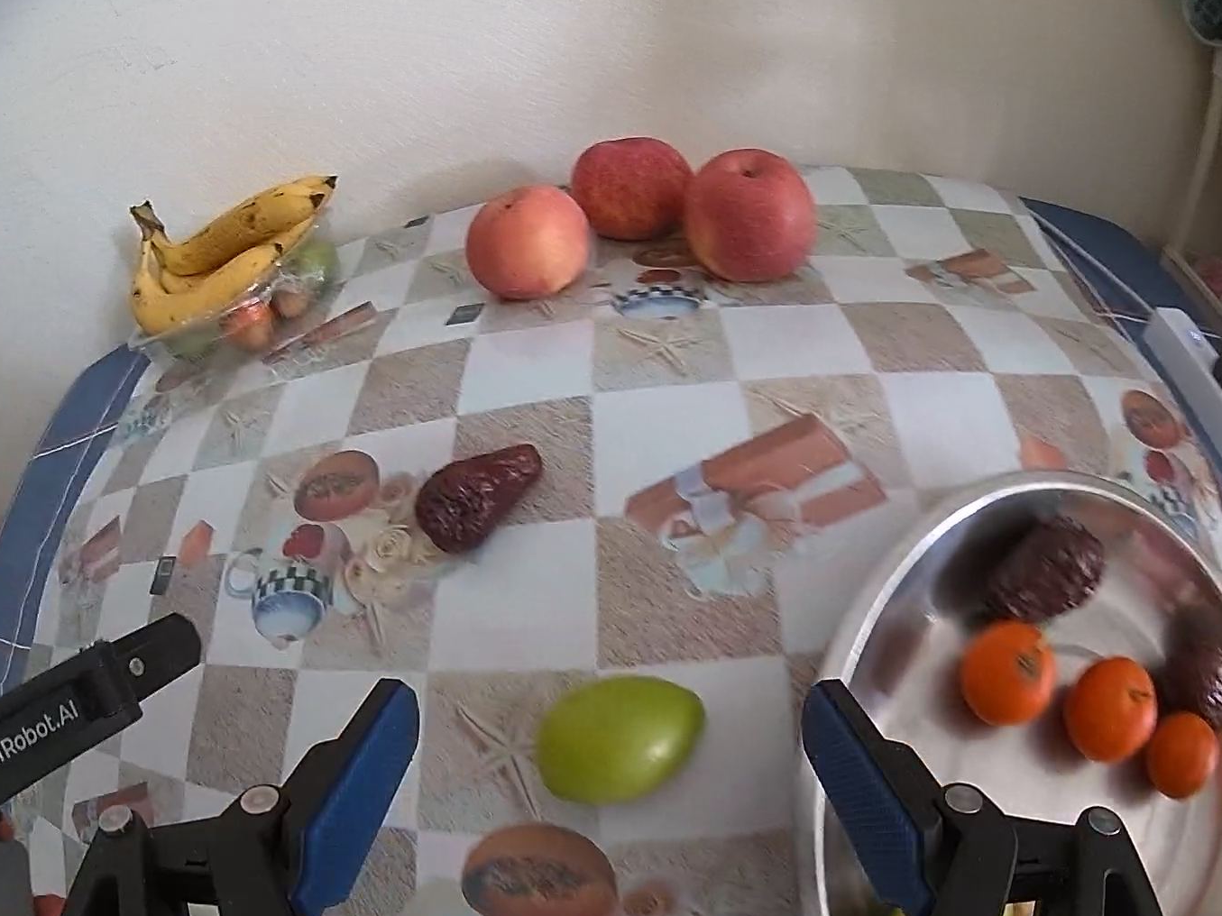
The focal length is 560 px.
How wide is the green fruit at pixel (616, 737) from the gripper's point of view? 0.047 meters
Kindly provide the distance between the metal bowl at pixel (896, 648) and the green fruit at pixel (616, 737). 0.100 meters
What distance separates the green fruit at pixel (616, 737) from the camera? 0.152 meters
